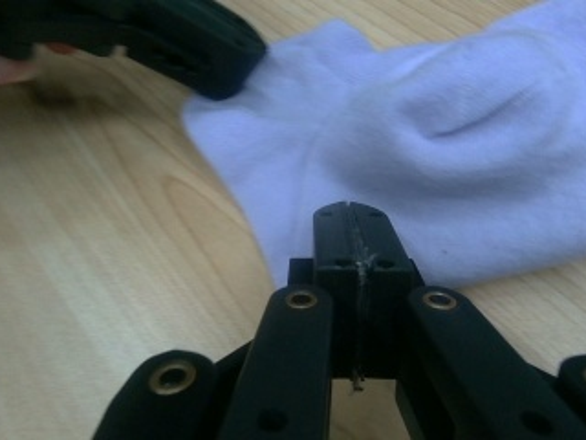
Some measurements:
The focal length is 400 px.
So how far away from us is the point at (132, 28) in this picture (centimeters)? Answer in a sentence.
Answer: The camera sees the point at (132, 28) at a depth of 11.4 cm.
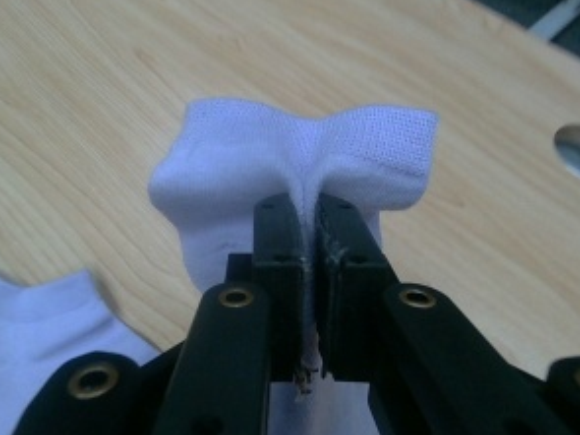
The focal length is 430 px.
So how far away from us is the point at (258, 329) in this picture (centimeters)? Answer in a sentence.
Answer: The camera sees the point at (258, 329) at a depth of 6.4 cm.
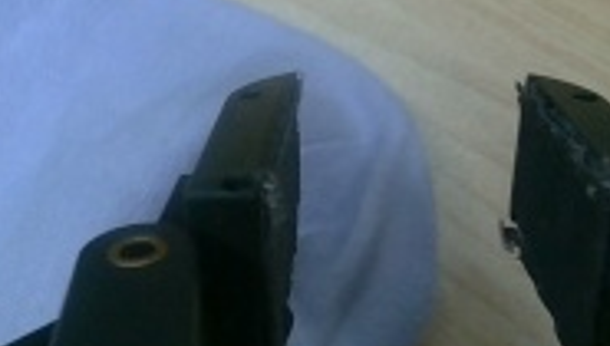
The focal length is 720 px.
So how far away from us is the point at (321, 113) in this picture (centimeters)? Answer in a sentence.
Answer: The camera sees the point at (321, 113) at a depth of 13.0 cm.
